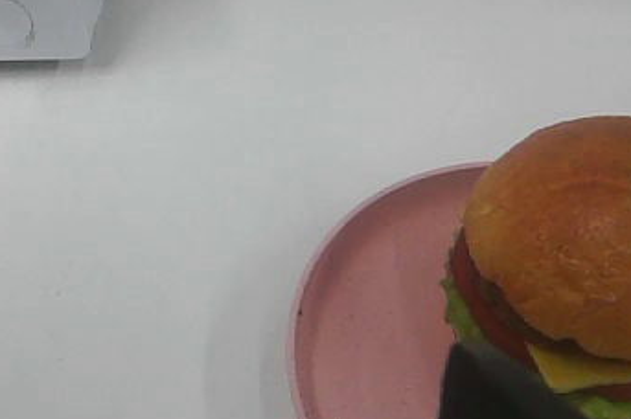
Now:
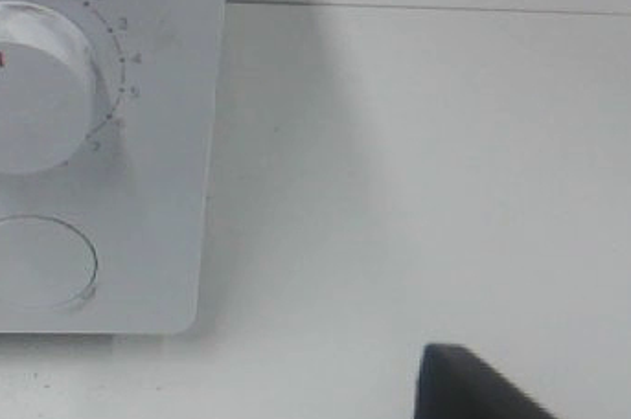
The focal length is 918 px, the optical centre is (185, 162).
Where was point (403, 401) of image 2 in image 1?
[205, 91]
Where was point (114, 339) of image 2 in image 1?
[56, 67]
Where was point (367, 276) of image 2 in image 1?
[206, 32]
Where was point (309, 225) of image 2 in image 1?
[180, 6]
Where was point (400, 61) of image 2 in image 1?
out of view
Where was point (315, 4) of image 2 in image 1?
out of view
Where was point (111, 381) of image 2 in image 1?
[52, 86]
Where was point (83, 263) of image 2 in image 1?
[23, 19]
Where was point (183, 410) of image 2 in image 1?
[86, 98]
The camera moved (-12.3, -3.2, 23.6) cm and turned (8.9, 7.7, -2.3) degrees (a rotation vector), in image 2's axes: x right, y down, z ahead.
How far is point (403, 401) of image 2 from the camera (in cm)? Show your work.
Match in image 1: (205, 91)
Lens distortion: small
With the camera's turn undone = (205, 91) rotated by (-8.9, -7.7, 2.3) degrees = (81, 232)
Disparity in x = 81 - 403 = -322 px
Pixels from centre = 81 - 185 = -104 px
Depth = (focal length * move right - pixels from centre * move ahead) / disparity = (918 * (-12.3) - (-104) * 23.6) / (-322) = (-11291.4 - (-2454.4)) / (-322) = -8837 / (-322) = 27.4 cm
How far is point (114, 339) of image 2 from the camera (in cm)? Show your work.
Match in image 1: (56, 67)
Lens distortion: small
With the camera's turn undone = (56, 67) rotated by (-8.9, -7.7, 2.3) degrees = (-71, 202)
Disparity in x = -71 - 114 = -185 px
Pixels from centre = -71 - 185 = -256 px
Depth = (focal length * move right - pixels from centre * move ahead) / disparity = (918 * (-12.3) - (-256) * 23.6) / (-185) = (-11291.4 - (-6041.6)) / (-185) = -5249.8 / (-185) = 28.4 cm
